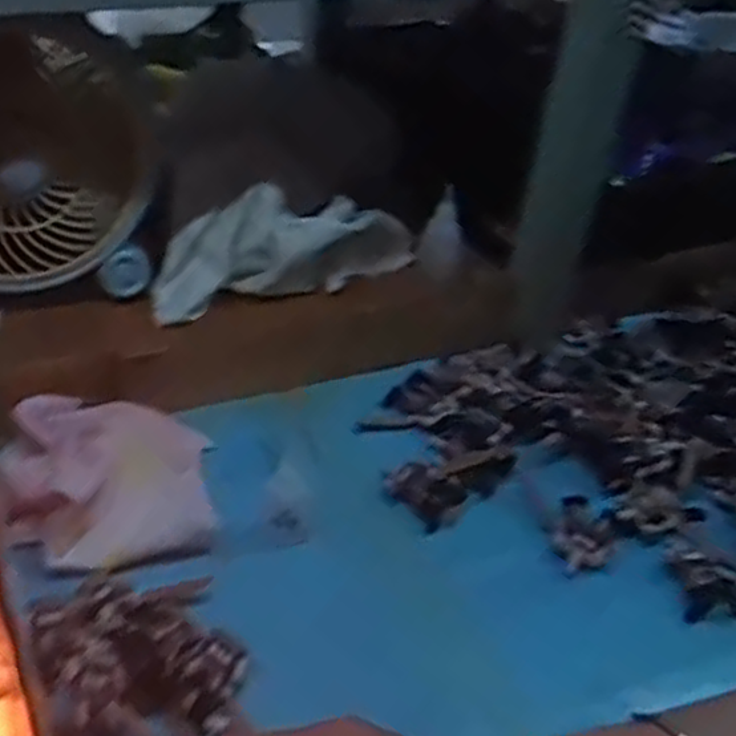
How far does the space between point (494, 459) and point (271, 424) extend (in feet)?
0.55

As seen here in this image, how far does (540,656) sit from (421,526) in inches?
4.34

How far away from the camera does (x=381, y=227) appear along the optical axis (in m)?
0.80

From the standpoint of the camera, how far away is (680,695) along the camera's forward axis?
0.57 meters

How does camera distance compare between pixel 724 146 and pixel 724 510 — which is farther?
pixel 724 146

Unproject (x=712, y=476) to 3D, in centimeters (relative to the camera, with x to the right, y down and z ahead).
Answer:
(24.2, 7.6, 71.8)

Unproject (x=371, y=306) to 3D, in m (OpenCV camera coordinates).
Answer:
(-0.001, -0.053, 0.783)

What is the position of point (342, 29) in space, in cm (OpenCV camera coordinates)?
(-2.5, -29.8, 79.9)

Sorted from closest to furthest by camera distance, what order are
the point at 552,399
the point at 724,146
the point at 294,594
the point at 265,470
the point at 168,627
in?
the point at 168,627
the point at 294,594
the point at 265,470
the point at 552,399
the point at 724,146

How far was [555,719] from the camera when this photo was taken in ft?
1.84

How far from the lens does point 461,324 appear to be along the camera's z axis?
0.82m

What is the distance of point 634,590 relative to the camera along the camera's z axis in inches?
24.77

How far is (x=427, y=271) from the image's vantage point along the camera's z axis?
0.81 m

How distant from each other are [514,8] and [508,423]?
30.7 cm

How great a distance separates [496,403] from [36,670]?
15.94 inches

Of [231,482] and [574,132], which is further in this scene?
[574,132]

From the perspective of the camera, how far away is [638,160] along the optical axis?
80.0cm

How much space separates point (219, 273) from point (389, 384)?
165 millimetres

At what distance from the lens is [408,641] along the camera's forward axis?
22.73 inches

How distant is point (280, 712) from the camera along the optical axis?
552 millimetres

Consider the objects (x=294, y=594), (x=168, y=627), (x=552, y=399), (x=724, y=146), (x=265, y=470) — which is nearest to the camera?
(x=168, y=627)

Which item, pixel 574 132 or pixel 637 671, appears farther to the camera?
pixel 574 132

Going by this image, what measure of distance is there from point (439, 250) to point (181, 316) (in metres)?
0.24
